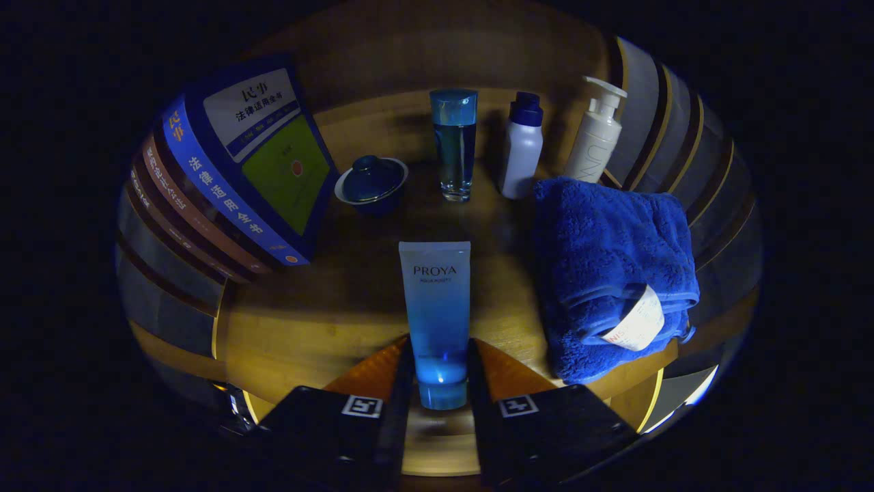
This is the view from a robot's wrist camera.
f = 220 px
> For this image, determine the depth of the blue tube at (x=437, y=314). Report lengths in centimeters.
About 11.1 cm
> Grasp planning: width of the blue tube at (x=437, y=314), in centimeters?
About 3.3 cm
> How far away from the viewer does the countertop at (x=307, y=328) sit, in centimeters?
About 18.7 cm
